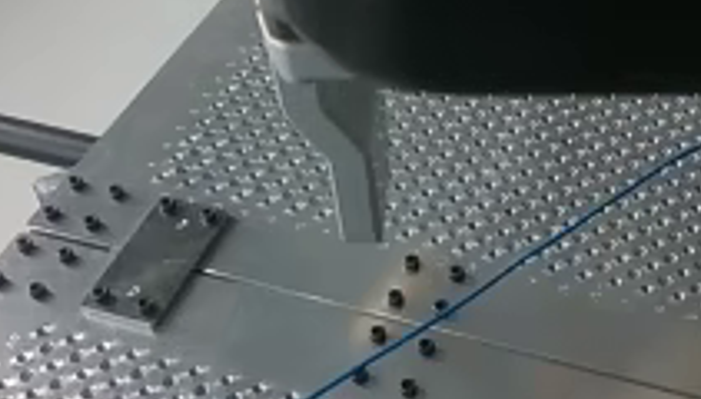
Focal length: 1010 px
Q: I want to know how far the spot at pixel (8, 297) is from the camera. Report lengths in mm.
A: 655mm
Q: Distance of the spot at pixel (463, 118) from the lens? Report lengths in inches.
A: 29in
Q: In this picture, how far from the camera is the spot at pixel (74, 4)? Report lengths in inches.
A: 81in
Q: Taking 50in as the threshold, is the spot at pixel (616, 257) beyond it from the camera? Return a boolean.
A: False
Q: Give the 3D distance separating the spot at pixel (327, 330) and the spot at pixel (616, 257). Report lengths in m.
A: 0.19m
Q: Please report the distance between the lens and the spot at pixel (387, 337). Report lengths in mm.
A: 605mm
